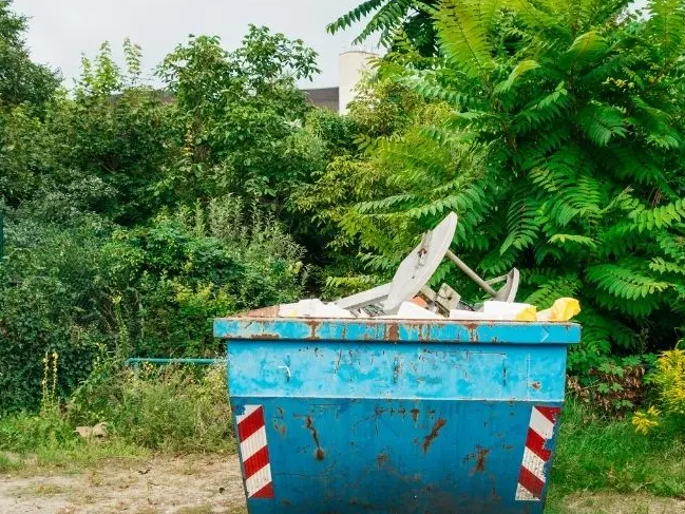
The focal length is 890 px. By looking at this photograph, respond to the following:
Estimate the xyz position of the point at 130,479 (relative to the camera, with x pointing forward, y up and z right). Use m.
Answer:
(6.86, -1.71, -1.63)

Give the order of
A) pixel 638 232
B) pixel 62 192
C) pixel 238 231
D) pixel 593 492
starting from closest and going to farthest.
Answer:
pixel 593 492 < pixel 638 232 < pixel 238 231 < pixel 62 192

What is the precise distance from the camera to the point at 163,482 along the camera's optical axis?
6.78 m

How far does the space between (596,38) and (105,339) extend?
18.9 feet

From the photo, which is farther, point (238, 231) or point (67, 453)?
point (238, 231)

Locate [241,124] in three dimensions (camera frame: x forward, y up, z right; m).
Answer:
(16.12, 2.40, -1.83)

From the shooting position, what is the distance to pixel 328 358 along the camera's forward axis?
4.58 metres

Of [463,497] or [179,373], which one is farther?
[179,373]

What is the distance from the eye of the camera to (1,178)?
710 inches

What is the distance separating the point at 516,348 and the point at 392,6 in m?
8.27

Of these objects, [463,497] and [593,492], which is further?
[593,492]

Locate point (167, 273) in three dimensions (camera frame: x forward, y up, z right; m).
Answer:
(10.20, -0.19, -2.00)

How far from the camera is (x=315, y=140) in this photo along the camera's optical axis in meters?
16.0

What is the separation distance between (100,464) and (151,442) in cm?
62

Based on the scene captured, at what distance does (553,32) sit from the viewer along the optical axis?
736 centimetres

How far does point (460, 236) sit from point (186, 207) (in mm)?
6595

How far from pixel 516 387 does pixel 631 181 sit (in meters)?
3.98

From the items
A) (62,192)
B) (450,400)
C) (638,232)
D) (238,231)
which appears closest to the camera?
(450,400)

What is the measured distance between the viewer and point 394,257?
865cm

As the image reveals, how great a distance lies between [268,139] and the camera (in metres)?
16.0

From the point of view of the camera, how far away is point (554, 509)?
5767 millimetres

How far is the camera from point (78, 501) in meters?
6.19

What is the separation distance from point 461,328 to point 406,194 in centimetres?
398
